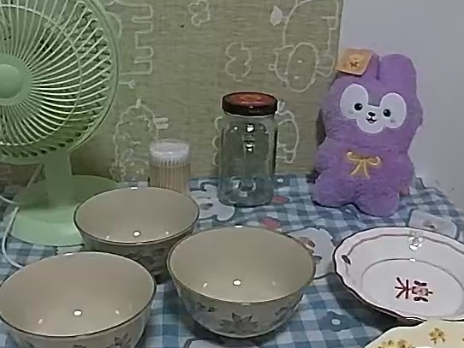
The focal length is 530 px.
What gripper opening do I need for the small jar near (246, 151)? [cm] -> About 7.3 cm
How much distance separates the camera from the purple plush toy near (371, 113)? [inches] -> About 25.8 in
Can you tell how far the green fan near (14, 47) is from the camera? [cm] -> About 46.9 cm
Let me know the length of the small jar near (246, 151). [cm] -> About 15.1 cm
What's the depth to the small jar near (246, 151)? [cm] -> About 66.1 cm
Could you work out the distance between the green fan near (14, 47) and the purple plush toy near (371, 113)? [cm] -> About 44.9 cm
